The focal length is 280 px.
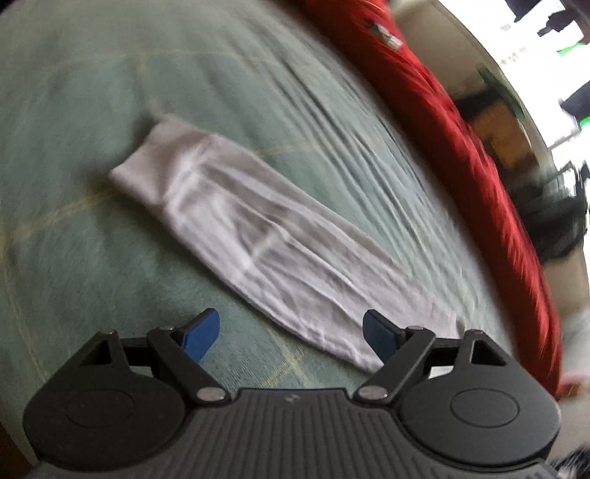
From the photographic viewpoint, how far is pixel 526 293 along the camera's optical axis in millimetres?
524

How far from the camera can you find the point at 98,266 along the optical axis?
11.2 cm

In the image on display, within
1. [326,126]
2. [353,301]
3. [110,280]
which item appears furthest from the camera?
[326,126]

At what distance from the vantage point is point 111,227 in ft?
0.403

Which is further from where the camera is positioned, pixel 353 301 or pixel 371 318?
pixel 353 301

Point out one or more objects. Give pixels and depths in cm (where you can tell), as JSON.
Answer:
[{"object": "red blanket", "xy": [460, 147], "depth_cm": 50.6}, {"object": "bright window", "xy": [545, 55]}, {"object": "bedspread", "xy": [74, 147], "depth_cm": 11.7}]

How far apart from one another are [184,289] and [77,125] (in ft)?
0.419

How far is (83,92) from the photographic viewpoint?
0.127 metres

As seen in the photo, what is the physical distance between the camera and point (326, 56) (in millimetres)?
415

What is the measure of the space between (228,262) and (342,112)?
28.2 cm

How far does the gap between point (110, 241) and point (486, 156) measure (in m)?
0.922

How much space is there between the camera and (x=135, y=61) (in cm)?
16.2

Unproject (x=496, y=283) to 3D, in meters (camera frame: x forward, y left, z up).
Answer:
(0.562, -0.527, -0.090)

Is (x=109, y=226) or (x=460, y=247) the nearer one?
(x=109, y=226)

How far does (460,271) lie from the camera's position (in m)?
0.409

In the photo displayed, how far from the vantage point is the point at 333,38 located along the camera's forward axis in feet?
1.765

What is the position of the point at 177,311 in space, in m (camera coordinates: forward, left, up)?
(0.130, 0.059, -0.032)
